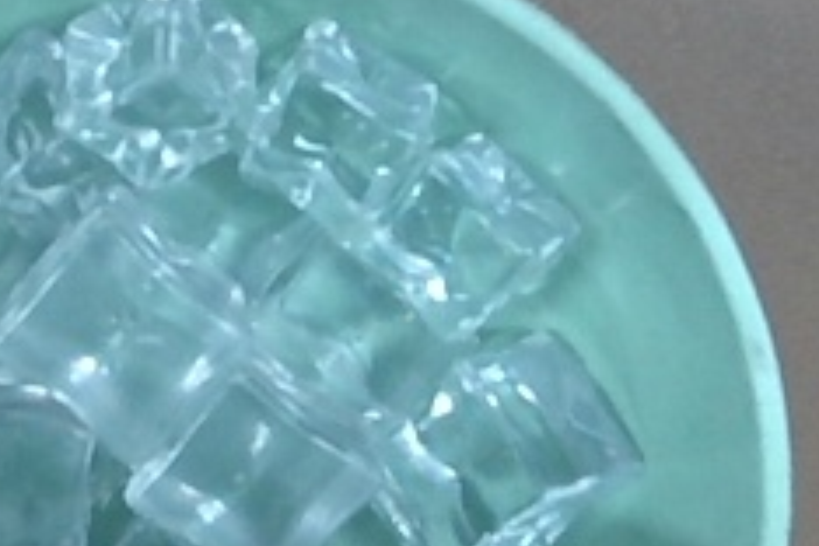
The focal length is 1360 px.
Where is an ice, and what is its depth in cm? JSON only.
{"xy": [159, 64], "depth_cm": 16.2}
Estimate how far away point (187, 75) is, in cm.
16.3
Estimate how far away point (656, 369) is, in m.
0.158
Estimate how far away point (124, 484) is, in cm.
16.7
